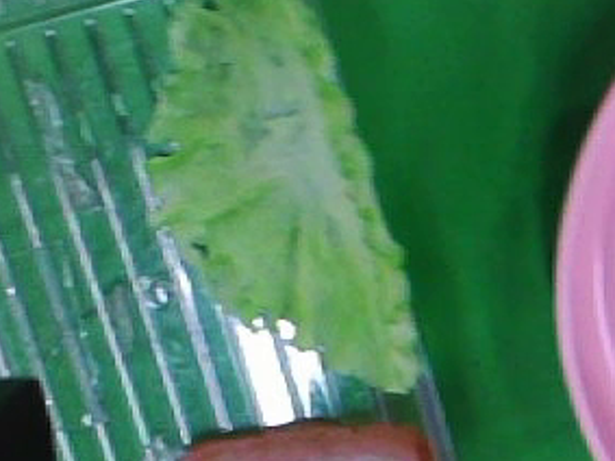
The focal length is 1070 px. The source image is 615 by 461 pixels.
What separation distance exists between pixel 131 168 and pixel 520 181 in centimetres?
10.8

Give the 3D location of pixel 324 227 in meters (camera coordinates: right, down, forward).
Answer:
(0.005, -0.001, 0.289)

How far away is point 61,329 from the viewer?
31.2cm

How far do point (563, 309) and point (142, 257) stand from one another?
4.64 inches

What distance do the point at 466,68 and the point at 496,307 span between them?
0.069m

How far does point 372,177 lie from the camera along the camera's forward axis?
29.8 cm

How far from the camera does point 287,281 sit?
11.77 inches

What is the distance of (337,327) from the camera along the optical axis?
0.290 m

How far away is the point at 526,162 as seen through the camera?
0.967ft

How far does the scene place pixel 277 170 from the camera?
29.5 cm

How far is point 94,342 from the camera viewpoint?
12.30 inches

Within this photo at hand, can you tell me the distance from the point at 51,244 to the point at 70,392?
0.140 ft

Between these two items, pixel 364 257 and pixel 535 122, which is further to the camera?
pixel 535 122

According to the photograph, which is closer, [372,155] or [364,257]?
[364,257]

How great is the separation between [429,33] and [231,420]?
4.86 inches

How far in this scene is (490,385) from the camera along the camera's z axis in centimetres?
30.9

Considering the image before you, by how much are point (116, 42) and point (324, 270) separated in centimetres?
8.4

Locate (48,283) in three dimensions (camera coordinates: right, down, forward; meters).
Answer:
(-0.072, 0.014, 0.310)

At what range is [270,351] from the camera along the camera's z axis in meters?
0.310

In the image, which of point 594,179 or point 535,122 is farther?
point 535,122

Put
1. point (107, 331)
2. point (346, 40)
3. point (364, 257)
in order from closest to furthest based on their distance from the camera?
point (364, 257) < point (346, 40) < point (107, 331)

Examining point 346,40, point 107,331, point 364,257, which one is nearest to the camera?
point 364,257

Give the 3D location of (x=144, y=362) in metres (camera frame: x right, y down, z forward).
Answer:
(-0.046, 0.037, 0.313)
